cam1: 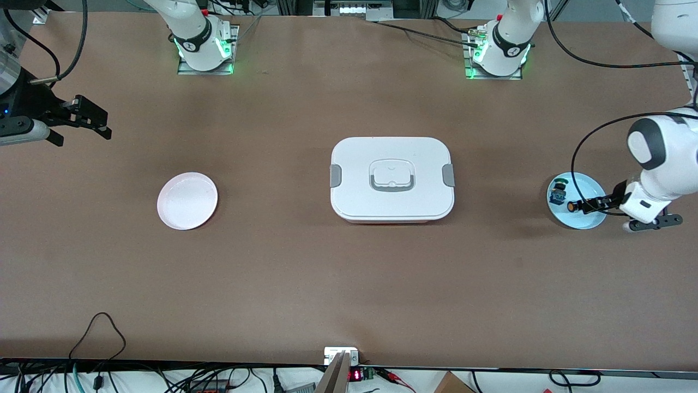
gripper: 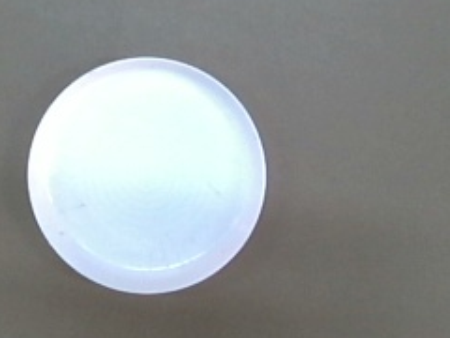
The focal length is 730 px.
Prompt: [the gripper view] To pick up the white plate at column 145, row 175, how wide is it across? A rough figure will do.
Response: 19 cm

